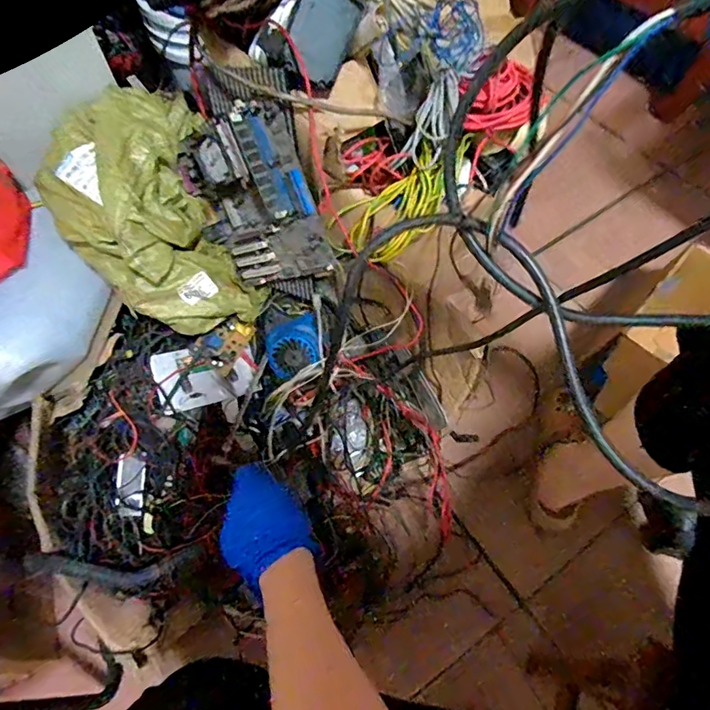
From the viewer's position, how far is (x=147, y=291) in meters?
0.72

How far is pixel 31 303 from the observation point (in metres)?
0.70

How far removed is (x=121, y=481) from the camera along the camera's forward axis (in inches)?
28.27

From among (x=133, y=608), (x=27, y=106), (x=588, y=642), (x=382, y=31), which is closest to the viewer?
(x=382, y=31)

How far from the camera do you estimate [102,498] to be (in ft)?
2.33

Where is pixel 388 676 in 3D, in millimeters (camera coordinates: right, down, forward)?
(48, 462, 720)

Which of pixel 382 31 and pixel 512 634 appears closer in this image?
pixel 382 31

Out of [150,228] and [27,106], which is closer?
[150,228]

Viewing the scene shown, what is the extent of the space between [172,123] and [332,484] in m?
0.62

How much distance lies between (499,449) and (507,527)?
5.00 inches

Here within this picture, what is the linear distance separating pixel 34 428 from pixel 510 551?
741 mm

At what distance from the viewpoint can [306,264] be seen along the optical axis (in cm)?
72.5

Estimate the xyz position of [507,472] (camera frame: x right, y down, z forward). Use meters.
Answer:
(0.259, 0.199, 0.850)

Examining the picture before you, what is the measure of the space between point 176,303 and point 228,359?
0.14 meters

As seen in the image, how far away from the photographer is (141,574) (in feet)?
2.29

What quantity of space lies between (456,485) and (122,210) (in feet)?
2.16

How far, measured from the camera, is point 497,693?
2.387 ft

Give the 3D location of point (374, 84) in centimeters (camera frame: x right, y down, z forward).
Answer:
(2.6, -37.1, 68.6)

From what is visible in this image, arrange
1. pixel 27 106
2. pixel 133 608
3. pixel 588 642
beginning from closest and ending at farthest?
1. pixel 133 608
2. pixel 588 642
3. pixel 27 106

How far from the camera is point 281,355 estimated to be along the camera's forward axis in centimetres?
86.6

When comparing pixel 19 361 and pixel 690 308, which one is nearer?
pixel 19 361

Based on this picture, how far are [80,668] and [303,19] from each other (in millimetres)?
942

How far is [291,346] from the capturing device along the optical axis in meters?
0.85
